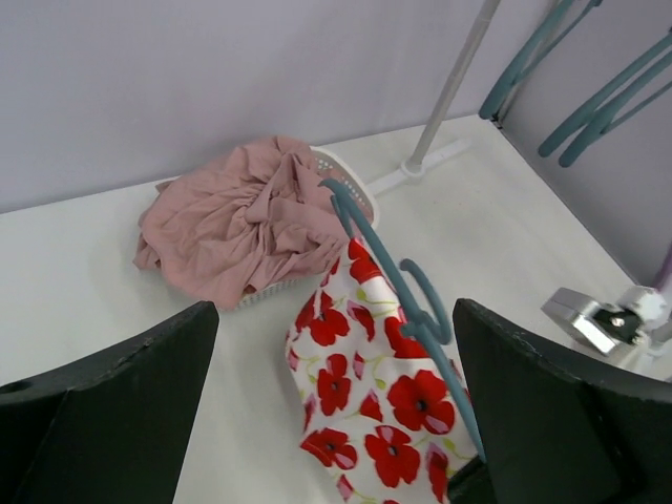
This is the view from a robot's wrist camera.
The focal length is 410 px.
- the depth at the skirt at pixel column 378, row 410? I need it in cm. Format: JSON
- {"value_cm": 39.1}
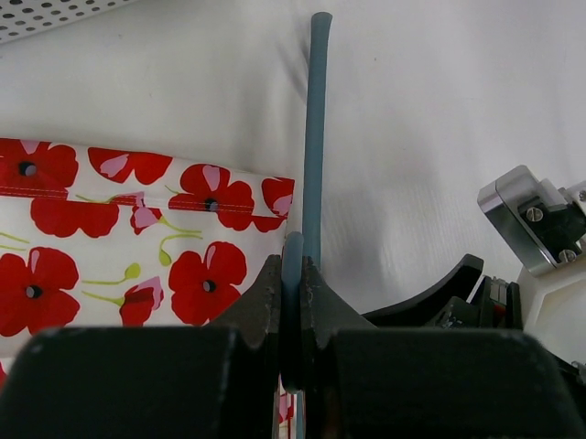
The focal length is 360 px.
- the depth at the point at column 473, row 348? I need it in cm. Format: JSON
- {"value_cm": 3.2}
